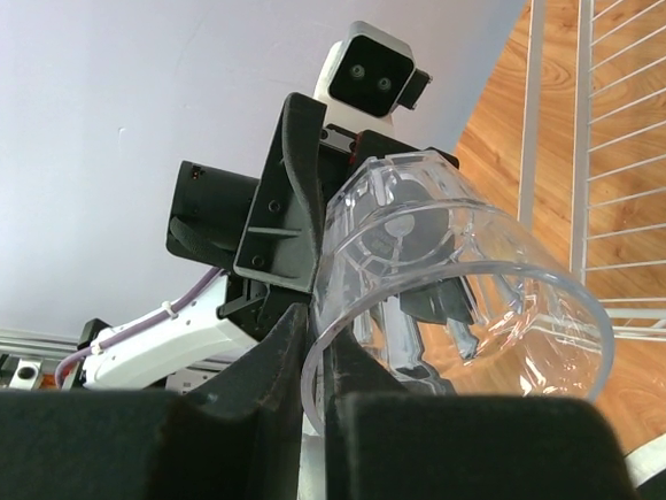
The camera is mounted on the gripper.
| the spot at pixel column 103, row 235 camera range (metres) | 0.730 |
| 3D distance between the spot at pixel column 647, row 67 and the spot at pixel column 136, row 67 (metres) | 0.596 |
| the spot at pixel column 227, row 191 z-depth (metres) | 0.295 |
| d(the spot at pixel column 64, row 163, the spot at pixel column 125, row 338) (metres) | 0.371 |
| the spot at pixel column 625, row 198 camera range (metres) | 0.383 |
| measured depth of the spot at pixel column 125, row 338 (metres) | 0.430 |
